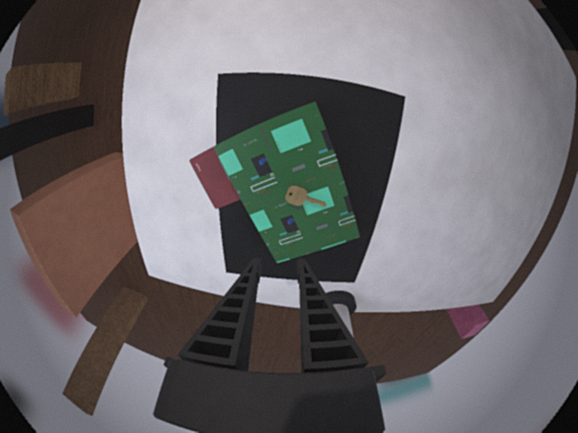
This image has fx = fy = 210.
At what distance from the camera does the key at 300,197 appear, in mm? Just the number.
249
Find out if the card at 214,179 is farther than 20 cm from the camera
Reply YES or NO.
YES.
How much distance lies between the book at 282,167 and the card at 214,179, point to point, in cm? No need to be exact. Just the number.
11
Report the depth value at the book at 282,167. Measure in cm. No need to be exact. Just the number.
23
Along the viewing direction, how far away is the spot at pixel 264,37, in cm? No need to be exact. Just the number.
19
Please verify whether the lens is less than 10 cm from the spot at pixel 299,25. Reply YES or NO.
NO.
